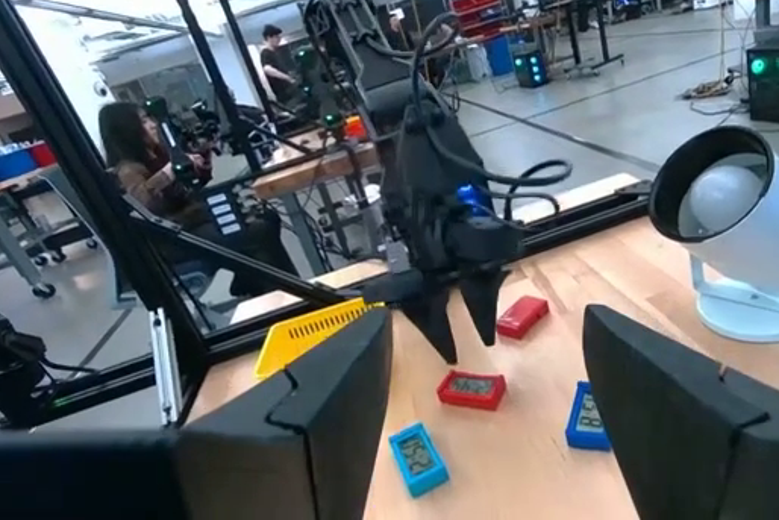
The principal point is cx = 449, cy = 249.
- Taking the camera as the origin, where is the clock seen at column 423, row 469? Express it as x, y, z in mm along x right, y down, z forward.
= (-20, 189, 413)
